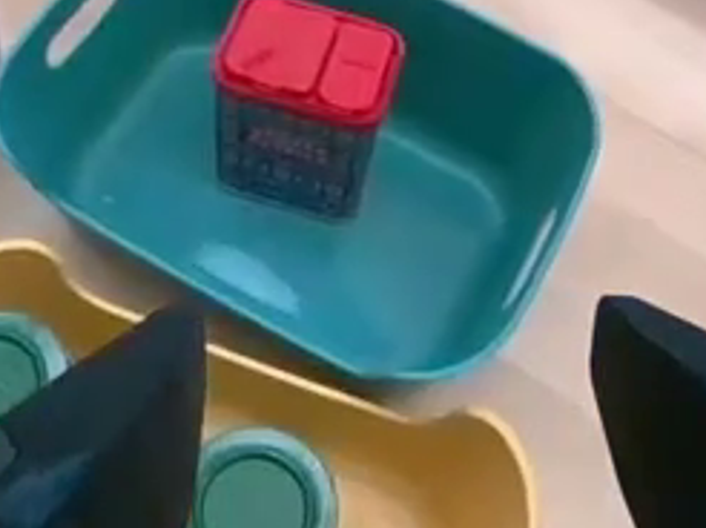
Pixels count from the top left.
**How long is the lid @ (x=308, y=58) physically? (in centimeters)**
I'd guess 7 cm.

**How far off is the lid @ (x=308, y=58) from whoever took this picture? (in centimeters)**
About 34 cm from the camera.

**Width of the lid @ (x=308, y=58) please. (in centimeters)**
Around 4 cm across.

